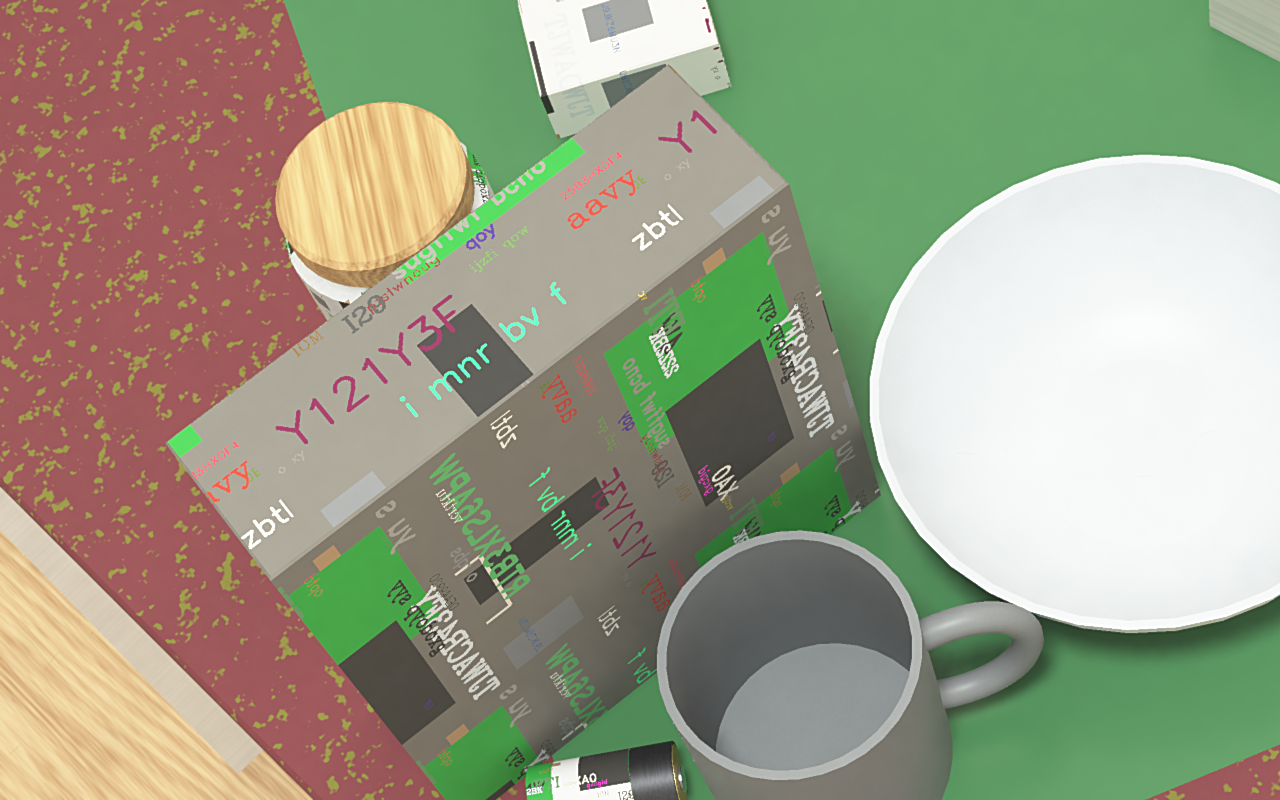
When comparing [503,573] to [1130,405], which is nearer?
[503,573]

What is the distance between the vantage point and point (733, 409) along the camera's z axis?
835 millimetres

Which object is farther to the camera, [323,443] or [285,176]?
[285,176]

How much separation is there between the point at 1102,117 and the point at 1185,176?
83mm

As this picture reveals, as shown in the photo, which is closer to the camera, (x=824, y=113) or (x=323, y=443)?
(x=323, y=443)

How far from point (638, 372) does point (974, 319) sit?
0.194 meters

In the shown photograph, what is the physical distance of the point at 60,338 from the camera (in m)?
1.048

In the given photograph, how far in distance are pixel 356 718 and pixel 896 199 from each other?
0.902 feet

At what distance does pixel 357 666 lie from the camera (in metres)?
0.801

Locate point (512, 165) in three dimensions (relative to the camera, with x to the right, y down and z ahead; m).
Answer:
(-0.049, -0.091, 1.042)

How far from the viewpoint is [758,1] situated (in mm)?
1054

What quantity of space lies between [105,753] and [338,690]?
112.0 cm

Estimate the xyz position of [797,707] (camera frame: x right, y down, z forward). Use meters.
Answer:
(0.053, 0.104, 0.909)

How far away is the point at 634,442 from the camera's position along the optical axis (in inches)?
31.95

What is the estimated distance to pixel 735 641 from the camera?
891mm

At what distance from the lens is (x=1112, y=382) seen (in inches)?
37.04

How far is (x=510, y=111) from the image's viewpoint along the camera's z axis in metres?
1.054
